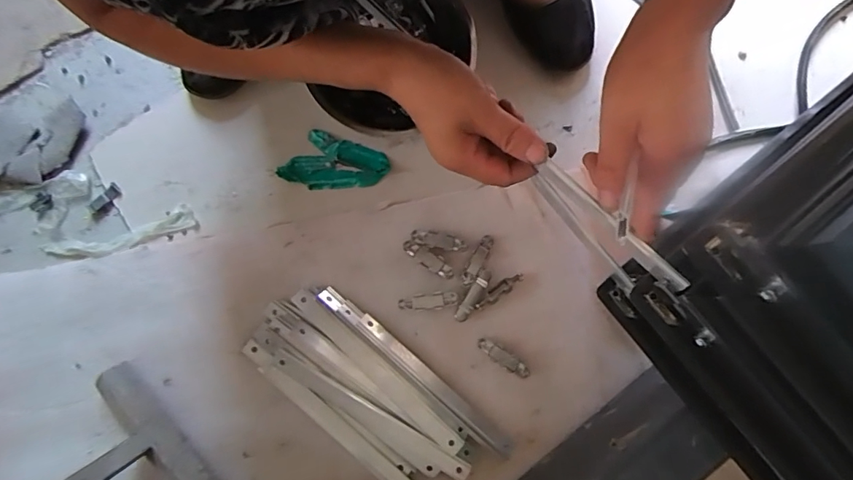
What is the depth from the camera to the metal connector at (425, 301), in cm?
47.6
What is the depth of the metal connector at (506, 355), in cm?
47.5
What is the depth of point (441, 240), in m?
0.486
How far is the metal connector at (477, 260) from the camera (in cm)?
49.0
